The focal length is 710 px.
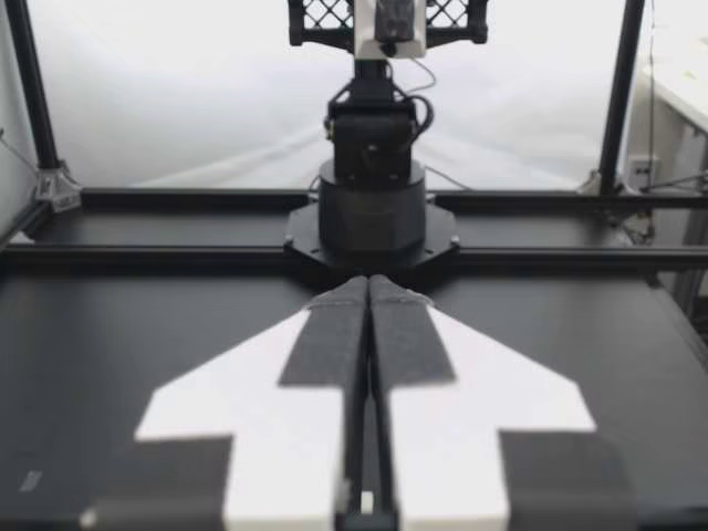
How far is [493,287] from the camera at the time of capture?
743 mm

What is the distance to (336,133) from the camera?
737 millimetres

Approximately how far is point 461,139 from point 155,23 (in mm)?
472

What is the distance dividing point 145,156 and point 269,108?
197mm

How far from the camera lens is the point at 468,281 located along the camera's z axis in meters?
0.755

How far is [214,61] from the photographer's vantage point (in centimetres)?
101.7

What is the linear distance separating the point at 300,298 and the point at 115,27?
1.681ft

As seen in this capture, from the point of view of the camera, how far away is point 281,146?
1.102 metres

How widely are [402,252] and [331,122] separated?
0.157 meters

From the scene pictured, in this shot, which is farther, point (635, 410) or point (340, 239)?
point (340, 239)

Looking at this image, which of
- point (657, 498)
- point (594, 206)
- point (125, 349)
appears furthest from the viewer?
point (594, 206)

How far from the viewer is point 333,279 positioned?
0.740 m

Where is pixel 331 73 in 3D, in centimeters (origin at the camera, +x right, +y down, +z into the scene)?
(-6.7, -28.3, 106.3)

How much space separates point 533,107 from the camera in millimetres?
1031

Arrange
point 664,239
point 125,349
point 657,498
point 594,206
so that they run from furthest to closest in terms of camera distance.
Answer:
1. point 664,239
2. point 594,206
3. point 125,349
4. point 657,498

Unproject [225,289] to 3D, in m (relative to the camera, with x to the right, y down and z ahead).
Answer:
(-0.158, 0.029, 0.739)

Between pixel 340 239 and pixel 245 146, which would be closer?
pixel 340 239

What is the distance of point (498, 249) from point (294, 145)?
44.5cm

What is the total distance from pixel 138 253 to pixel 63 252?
83mm

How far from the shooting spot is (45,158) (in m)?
0.921

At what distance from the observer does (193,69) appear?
3.330 feet

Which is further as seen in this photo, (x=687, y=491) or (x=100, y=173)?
(x=100, y=173)

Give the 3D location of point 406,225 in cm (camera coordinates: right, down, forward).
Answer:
(3.3, -3.9, 75.7)
